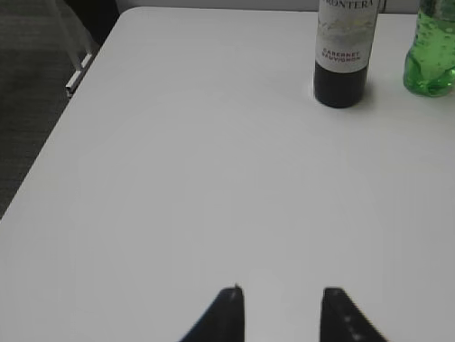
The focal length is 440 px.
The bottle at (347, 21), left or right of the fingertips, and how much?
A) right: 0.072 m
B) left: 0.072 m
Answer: A)
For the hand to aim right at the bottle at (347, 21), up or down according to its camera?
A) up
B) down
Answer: A)
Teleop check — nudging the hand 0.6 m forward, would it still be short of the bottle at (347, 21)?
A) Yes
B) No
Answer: B)
